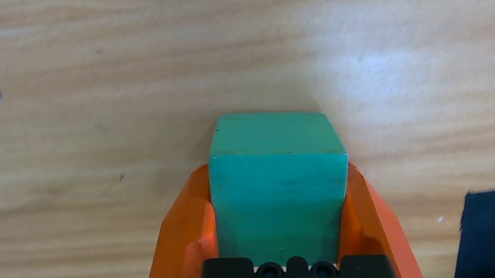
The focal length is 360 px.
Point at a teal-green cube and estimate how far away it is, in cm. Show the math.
Position in the image: (276, 163)
Edges: (210, 188), (345, 188)
Span in the image = 345 - 210 = 135 px
Physical span ≈ 4.2 cm
Distance from the camera = focal length * physical span / span in the image = 360 * 4.2 / 135 = 11.2 cm
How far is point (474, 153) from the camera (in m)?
0.145
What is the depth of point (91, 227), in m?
0.172
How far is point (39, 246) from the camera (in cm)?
17.9
